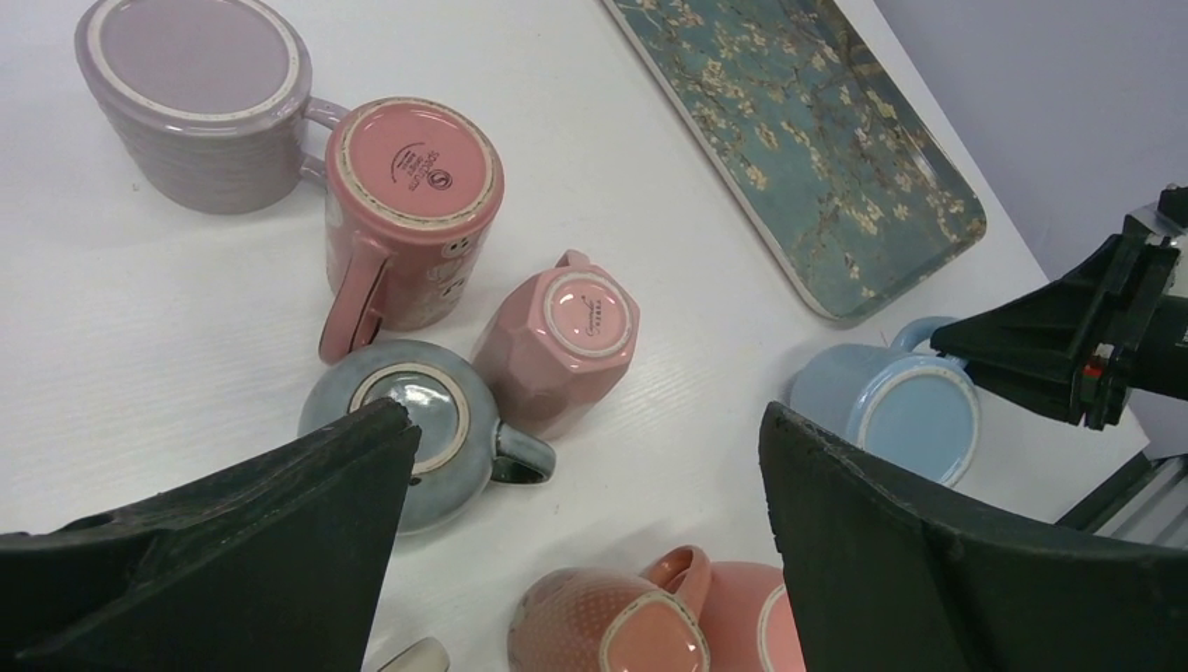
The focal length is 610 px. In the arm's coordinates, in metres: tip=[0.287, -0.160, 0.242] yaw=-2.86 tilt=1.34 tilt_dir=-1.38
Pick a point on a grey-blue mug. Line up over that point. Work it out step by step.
Grey-blue mug: at (477, 451)
Where the gripper would land: (462, 514)
Offset right in the picture ≈ 0.001 m
Offset up in the picture ≈ 0.027 m
Picture right, in the arm's axes = (cos(yaw), sin(yaw)) = (cos(-2.86), sin(-2.86)) = (-0.961, -0.278)
Picture up, in the arm's axes = (-sin(yaw), cos(yaw)) = (0.278, -0.961)
Move = offset right × picture right + offset up × picture up = 0.001 × (-0.961, -0.278) + 0.027 × (0.278, -0.961) = (0.007, -0.026) m
Goal = tip + move = (0.287, -0.160) + (0.007, -0.026) = (0.294, -0.186) m
Length of the move = √(0.007² + (-0.026)²) = 0.027 m
Already lined up (within 0.02 m)? 0.027 ≥ 0.02, so no
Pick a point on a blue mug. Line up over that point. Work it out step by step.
Blue mug: at (888, 398)
Where the gripper would land: (462, 514)
Offset right in the picture ≈ 0.253 m
Offset up in the picture ≈ 0.084 m
Picture right, in the arm's axes = (cos(yaw), sin(yaw)) = (cos(-2.86), sin(-2.86)) = (-0.961, -0.278)
Picture up, in the arm's axes = (-sin(yaw), cos(yaw)) = (0.278, -0.961)
Move = offset right × picture right + offset up × picture up = 0.253 × (-0.961, -0.278) + 0.084 × (0.278, -0.961) = (-0.220, -0.151) m
Goal = tip + move = (0.287, -0.160) + (-0.220, -0.151) = (0.067, -0.311) m
Length of the move = √((-0.220)² + (-0.151)²) = 0.267 m
Already lined up (within 0.02 m)? 0.267 ≥ 0.02, so no
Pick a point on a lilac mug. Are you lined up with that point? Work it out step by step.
Lilac mug: at (195, 66)
Where the gripper would land: (462, 514)
Offset right in the picture ≈ -0.161 m
Offset up in the picture ≈ 0.204 m
Picture right, in the arm's axes = (cos(yaw), sin(yaw)) = (cos(-2.86), sin(-2.86)) = (-0.961, -0.278)
Picture up, in the arm's axes = (-sin(yaw), cos(yaw)) = (0.278, -0.961)
Move = offset right × picture right + offset up × picture up = -0.161 × (-0.961, -0.278) + 0.204 × (0.278, -0.961) = (0.211, -0.151) m
Goal = tip + move = (0.287, -0.160) + (0.211, -0.151) = (0.498, -0.311) m
Length of the move = √(0.211² + (-0.151)²) = 0.259 m
Lined up (within 0.02 m)? 0.259 ≥ 0.02, so no
